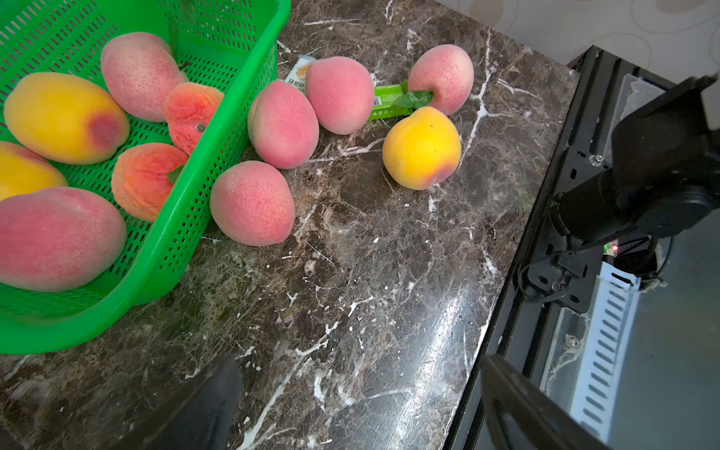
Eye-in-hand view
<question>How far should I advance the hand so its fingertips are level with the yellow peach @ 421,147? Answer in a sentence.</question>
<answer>The yellow peach @ 421,147 lies ahead of the gripper tips, along the gripper axis, by 191 mm.</answer>
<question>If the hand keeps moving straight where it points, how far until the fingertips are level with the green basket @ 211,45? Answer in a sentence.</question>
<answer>Moving straight along its axis, the tool tip reaches the level of the green basket after 350 mm.</answer>
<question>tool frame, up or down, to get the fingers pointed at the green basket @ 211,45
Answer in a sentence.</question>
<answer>To aim directly at the green basket @ 211,45, the end effector must shift, in its own frame, up.</answer>
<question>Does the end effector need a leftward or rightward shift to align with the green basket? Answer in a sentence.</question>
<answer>From the hand's current position, the green basket is to the left.</answer>
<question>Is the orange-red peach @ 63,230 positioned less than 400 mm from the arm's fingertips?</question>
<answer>Yep.</answer>
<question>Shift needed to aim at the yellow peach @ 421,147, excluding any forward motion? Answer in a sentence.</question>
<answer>The gripper is lined up with the yellow peach @ 421,147 once it moves 63 mm right and 38 mm up.</answer>
